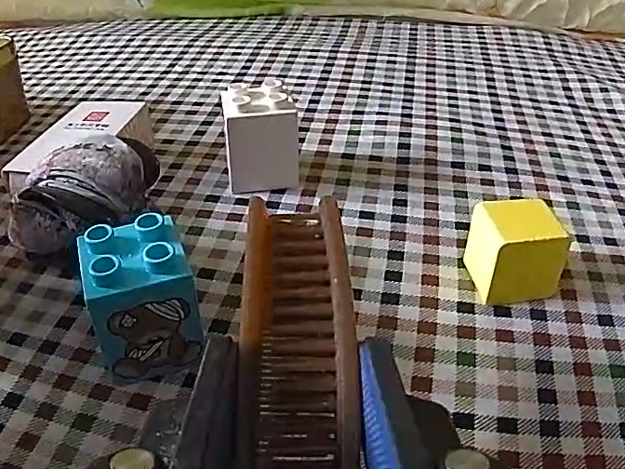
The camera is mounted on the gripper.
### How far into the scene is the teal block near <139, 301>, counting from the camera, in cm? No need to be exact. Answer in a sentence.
In camera coordinates, the teal block near <139, 301> has a depth of 15 cm.

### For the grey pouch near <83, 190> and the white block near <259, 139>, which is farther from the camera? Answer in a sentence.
Ranking the grey pouch near <83, 190> and the white block near <259, 139> by depth, the farther comes out as the white block.

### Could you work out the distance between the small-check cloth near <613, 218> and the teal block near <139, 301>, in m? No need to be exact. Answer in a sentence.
distance from the small-check cloth near <613, 218> to the teal block near <139, 301> is roughly 0.21 m

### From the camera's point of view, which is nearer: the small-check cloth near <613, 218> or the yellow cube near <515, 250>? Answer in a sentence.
Between the small-check cloth near <613, 218> and the yellow cube near <515, 250>, the one closer to the camera is the yellow cube.

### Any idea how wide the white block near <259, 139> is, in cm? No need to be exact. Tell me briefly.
For the white block near <259, 139>, the width is 3 cm.

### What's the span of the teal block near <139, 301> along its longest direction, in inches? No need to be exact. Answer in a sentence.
The object referred to as the teal block near <139, 301> is roughly 2 in long.

